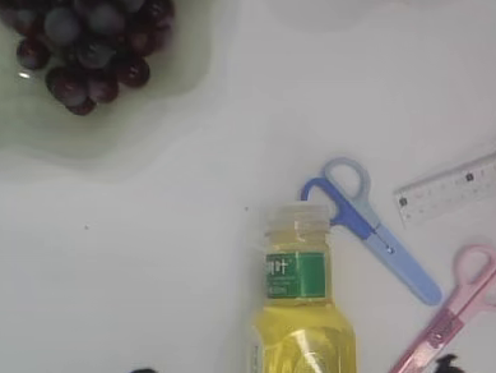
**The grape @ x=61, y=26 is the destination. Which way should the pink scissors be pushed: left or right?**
Left.

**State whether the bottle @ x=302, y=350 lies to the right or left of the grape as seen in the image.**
Right.

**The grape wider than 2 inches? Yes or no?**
No.

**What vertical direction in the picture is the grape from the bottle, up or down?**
Up.

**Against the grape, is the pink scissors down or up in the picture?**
Down.

